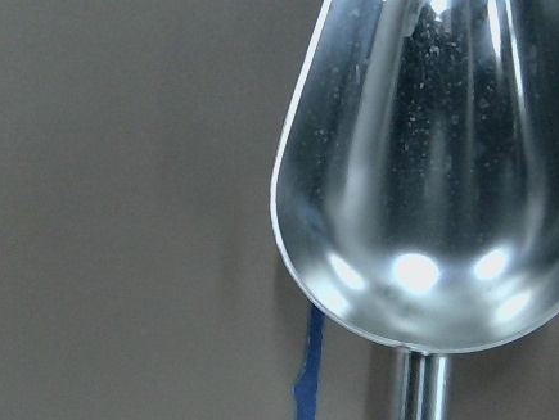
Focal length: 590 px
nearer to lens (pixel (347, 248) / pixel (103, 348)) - Pixel (347, 248)
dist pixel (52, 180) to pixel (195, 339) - 3.6 inches
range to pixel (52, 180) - 9.9 inches
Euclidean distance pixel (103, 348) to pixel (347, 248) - 4.3 inches
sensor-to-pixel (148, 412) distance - 9.2 inches
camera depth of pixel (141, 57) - 9.7 inches
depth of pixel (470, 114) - 8.2 inches
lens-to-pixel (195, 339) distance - 9.1 inches
